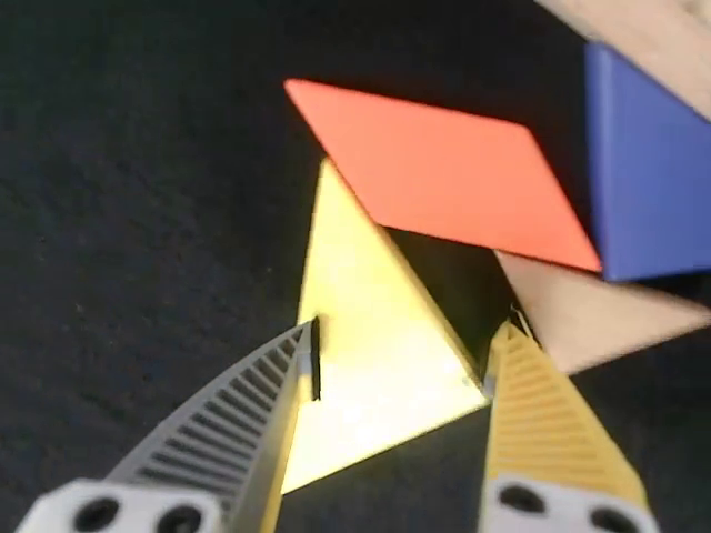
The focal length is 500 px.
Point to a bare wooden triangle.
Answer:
[589,317]

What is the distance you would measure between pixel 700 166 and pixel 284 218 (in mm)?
84

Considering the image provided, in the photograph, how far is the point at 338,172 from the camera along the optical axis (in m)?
0.108

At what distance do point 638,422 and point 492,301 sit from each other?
0.158ft

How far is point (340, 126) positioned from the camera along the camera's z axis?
0.334ft

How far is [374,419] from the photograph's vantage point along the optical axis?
126 millimetres

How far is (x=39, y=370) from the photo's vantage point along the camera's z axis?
14.2 cm

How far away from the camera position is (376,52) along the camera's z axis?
0.331 ft

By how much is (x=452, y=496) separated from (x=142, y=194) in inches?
4.48

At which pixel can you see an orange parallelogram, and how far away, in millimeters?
(444, 171), 103 millimeters

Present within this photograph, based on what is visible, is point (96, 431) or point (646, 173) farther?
point (96, 431)

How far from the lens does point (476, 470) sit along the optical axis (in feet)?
0.446

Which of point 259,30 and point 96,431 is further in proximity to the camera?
point 96,431

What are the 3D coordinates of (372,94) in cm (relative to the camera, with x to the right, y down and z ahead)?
(0.6, -3.4, 10.4)

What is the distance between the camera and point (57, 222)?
124 millimetres

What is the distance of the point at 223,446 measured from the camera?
0.282 feet

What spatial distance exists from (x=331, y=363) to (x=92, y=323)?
6.5 cm

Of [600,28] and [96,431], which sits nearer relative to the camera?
[600,28]

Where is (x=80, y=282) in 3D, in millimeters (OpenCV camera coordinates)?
(-67, 6, 129)

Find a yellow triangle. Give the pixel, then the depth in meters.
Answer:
(378, 368), 0.121 meters
